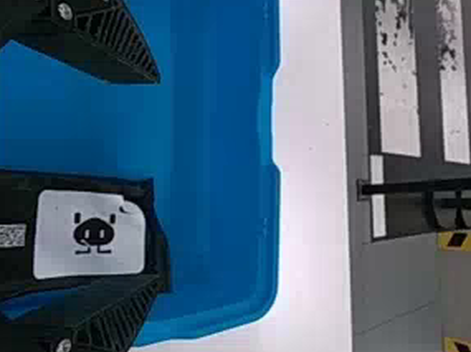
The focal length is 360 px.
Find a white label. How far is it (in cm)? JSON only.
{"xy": [91, 223], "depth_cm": 24.0}
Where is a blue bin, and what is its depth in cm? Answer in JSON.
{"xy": [179, 133], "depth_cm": 31.8}
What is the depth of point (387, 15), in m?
1.975
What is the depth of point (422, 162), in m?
2.106
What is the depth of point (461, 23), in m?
2.668
